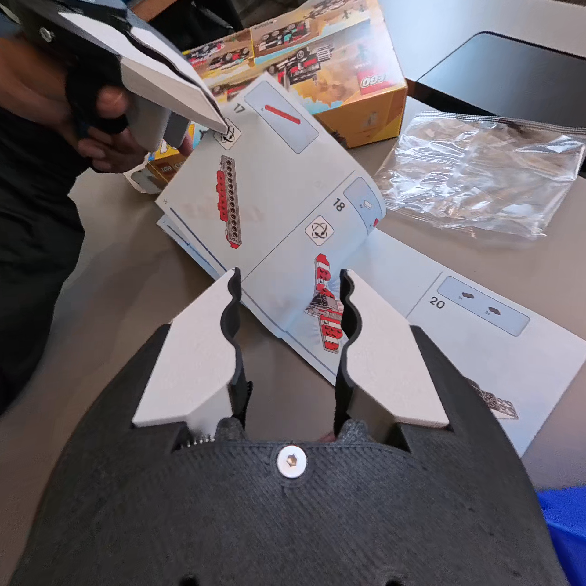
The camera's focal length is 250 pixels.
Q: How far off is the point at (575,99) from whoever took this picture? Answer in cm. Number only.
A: 22
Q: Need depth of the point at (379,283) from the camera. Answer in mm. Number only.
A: 201
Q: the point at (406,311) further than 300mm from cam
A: Nope
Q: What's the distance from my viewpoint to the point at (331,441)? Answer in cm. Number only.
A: 17
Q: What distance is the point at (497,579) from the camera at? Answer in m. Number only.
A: 0.04
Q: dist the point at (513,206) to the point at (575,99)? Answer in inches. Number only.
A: 5
